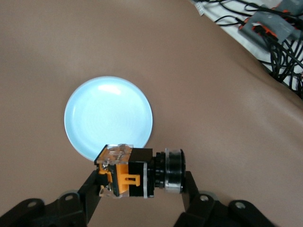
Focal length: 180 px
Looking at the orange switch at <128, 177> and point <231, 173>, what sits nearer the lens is the orange switch at <128, 177>.
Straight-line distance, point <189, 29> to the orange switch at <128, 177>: 38.4 centimeters.
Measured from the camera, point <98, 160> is 13.3 centimeters away.
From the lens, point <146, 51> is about 40.7 centimeters away.
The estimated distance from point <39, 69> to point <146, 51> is 23.0 centimeters.
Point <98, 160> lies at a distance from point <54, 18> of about 38.0 centimeters.
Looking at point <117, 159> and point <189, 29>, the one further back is point <189, 29>.
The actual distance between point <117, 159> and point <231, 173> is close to 40.4 centimeters.
